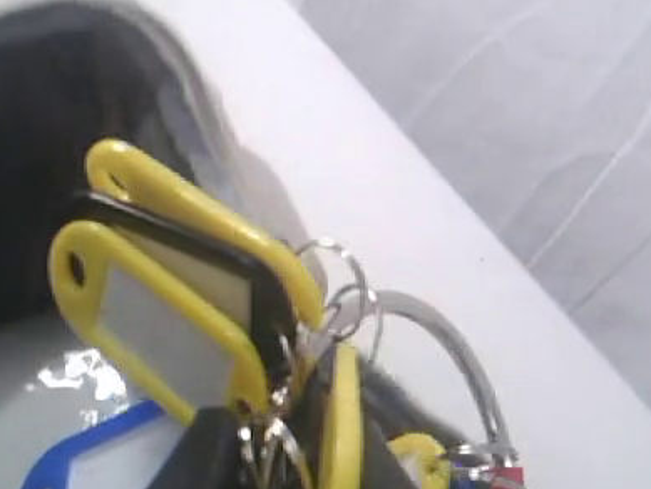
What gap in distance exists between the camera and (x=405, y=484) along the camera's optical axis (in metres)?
0.095

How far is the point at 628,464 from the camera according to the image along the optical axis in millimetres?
488

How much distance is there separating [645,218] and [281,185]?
260mm

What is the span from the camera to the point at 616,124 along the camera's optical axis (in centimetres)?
59.2

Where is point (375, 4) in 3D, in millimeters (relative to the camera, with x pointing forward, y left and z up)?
(728, -43, 209)

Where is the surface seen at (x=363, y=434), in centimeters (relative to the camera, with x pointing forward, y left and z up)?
(10.7, -0.5, -2.5)

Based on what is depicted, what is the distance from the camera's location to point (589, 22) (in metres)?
0.591

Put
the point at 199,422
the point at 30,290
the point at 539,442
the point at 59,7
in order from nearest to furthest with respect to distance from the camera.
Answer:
1. the point at 199,422
2. the point at 59,7
3. the point at 30,290
4. the point at 539,442

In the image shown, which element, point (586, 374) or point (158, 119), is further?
point (586, 374)

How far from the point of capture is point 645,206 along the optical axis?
590 millimetres

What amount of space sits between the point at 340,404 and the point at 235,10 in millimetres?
579

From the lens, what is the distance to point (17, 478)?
0.267 meters

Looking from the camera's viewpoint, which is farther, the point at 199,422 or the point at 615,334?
the point at 615,334

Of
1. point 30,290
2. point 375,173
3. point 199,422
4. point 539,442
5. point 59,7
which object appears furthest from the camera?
point 375,173

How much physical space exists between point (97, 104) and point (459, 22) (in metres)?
0.449

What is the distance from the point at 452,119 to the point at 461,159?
0.111 ft

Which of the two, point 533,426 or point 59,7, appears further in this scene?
point 533,426

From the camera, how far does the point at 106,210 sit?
5.45 inches

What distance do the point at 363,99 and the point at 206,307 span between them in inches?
20.59

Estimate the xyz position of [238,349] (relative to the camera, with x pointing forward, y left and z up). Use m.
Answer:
(0.123, 0.013, -0.016)

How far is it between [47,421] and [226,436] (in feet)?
0.651

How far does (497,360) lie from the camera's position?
19.68 inches

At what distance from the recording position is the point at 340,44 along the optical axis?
768 mm
